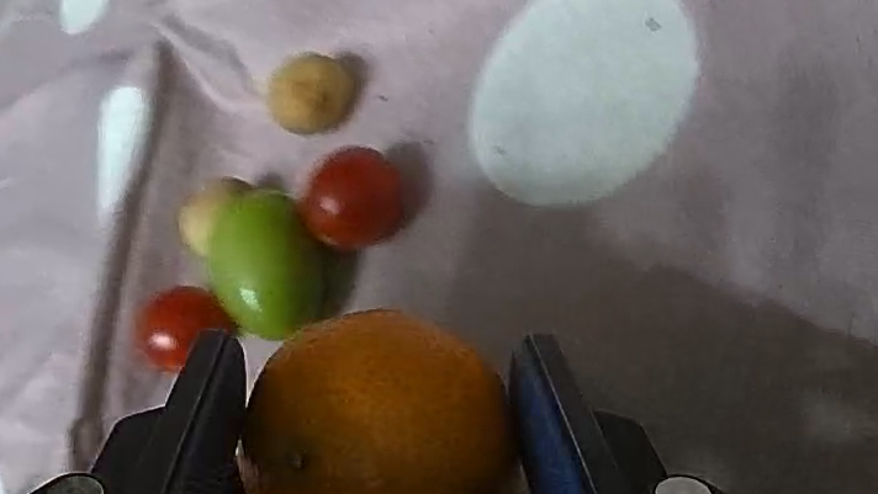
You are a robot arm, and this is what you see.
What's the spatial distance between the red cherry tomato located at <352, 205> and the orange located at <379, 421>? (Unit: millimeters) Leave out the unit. 106
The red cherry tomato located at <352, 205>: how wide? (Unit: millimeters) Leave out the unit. 28
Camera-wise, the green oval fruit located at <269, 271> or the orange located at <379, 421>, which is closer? orange
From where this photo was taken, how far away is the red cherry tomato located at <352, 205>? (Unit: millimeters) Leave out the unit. 203
